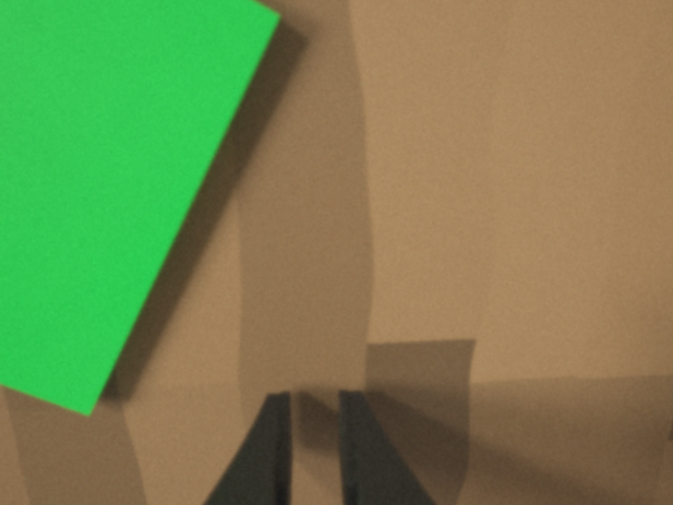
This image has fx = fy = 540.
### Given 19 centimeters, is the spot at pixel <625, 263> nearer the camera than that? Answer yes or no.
yes

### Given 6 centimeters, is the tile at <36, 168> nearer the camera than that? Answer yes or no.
no

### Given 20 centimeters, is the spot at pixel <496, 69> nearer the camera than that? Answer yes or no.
yes

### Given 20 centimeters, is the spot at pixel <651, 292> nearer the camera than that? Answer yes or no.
yes

